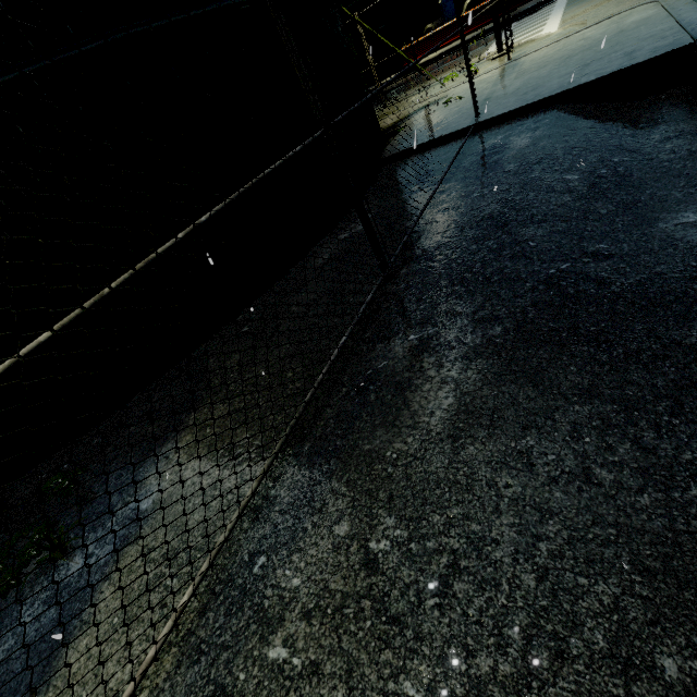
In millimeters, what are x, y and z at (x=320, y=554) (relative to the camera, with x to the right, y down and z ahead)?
(-146, 1085, 1832)

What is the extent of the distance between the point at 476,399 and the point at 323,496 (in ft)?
3.59

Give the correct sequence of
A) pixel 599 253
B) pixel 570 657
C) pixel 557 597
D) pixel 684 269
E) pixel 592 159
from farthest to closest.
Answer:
pixel 592 159
pixel 599 253
pixel 684 269
pixel 557 597
pixel 570 657

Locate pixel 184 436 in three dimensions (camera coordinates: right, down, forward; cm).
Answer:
(-149, 80, 317)

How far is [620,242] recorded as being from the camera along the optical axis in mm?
2900

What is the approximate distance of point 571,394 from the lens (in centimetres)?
199

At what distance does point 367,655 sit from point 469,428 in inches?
45.8

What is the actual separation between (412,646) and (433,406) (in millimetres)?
1202

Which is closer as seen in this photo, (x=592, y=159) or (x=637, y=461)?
(x=637, y=461)

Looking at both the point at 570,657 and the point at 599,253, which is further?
the point at 599,253

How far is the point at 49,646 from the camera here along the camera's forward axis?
83.7 inches

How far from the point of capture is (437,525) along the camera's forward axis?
5.56ft

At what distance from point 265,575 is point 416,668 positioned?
888mm

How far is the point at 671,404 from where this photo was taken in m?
1.83

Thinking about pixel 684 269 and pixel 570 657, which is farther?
pixel 684 269

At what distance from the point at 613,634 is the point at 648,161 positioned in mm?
4639

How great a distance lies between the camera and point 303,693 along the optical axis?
1438mm

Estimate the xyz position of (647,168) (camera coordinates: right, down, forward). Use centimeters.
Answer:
(321, -194, 374)

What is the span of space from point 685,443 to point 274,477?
7.47 ft

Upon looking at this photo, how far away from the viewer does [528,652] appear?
1317mm

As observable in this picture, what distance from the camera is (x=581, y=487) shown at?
5.48 ft

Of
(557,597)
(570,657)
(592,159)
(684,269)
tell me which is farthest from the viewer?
(592,159)

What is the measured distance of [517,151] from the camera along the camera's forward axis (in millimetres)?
4793
